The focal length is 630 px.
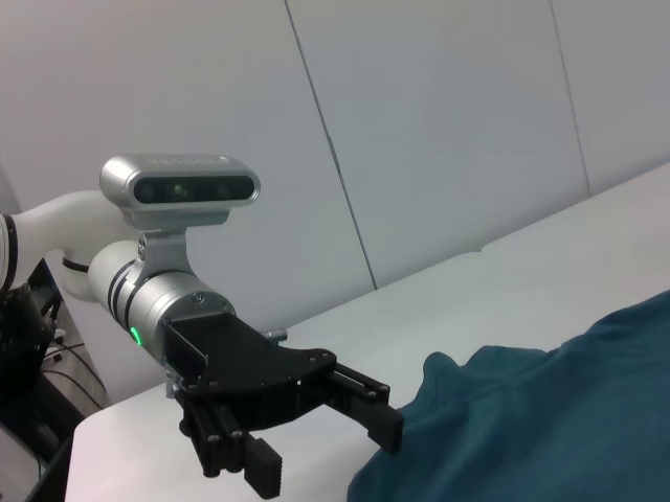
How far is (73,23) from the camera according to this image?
0.765m

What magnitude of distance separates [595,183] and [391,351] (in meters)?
0.518

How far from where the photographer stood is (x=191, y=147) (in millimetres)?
814

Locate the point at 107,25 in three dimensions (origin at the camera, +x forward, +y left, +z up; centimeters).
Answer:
(77.4, 28.2, 27.7)

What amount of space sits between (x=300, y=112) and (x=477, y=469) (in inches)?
21.45

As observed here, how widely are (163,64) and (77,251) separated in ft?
1.103

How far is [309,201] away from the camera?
880mm

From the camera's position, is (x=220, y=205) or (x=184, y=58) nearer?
(x=220, y=205)

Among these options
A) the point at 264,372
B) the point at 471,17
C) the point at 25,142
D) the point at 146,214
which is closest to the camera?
the point at 264,372

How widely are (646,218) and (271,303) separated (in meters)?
0.508

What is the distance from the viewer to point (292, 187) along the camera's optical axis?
0.868m

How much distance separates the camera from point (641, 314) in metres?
0.580

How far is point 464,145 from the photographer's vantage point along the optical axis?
93.6cm

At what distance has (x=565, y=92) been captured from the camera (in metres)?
0.963

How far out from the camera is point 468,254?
35.94 inches

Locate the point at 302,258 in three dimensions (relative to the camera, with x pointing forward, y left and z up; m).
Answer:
(0.895, 0.055, -0.006)

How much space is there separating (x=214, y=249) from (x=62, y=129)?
0.764 ft

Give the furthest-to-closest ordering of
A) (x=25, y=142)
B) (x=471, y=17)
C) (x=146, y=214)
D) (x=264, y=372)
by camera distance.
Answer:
(x=471, y=17)
(x=25, y=142)
(x=146, y=214)
(x=264, y=372)

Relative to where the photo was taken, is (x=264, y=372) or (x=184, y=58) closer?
(x=264, y=372)

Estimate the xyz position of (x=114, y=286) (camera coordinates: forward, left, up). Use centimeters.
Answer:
(47.7, 16.9, -2.4)

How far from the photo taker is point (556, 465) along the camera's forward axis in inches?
17.17

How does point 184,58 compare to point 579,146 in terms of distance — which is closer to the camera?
point 184,58

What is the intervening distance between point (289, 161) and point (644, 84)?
0.574 m
